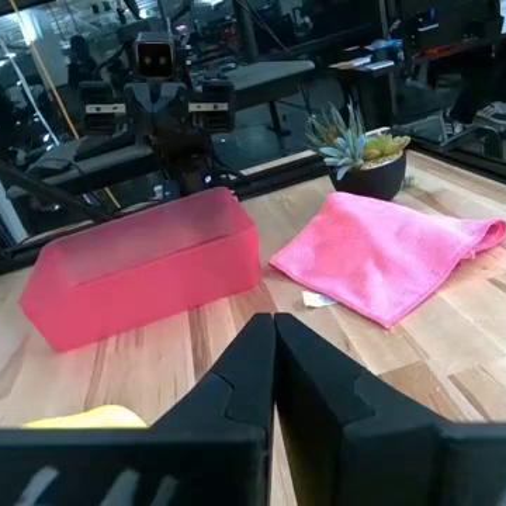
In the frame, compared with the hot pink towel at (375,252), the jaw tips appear lower.
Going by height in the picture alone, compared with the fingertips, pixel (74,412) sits lower.
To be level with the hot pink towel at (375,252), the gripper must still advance 32.9 cm.
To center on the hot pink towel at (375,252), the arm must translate right.
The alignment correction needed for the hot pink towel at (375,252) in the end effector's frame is 13.1 cm right and 10.0 cm down.
